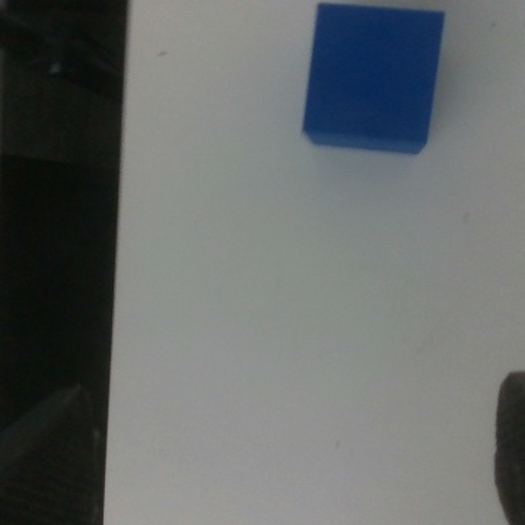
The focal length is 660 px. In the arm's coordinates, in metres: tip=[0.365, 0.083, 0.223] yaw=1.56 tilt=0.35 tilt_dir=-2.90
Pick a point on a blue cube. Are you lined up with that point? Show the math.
Blue cube: pixel (378, 43)
Spot straight below the gripper: (328, 319)
Offset right in the image ≈ 0.023 m
Offset up in the image ≈ 0.108 m
Image right, in the arm's axes = (cos(yaw), sin(yaw)) = (cos(1.56), sin(1.56)) = (0.011, 1.000)
Image up, in the arm's axes = (-sin(yaw), cos(yaw)) = (-1.000, 0.011)
Move = offset right × image right + offset up × image up = 0.023 × (0.011, 1.000) + 0.108 × (-1.000, 0.011) = (-0.108, 0.024) m
Goal = tip + move = (0.365, 0.083) + (-0.108, 0.024) = (0.257, 0.107) m
Length of the move = √((-0.108)² + 0.024²) = 0.111 m
Lined up (within 0.02 m)? 0.111 ≥ 0.02, so no
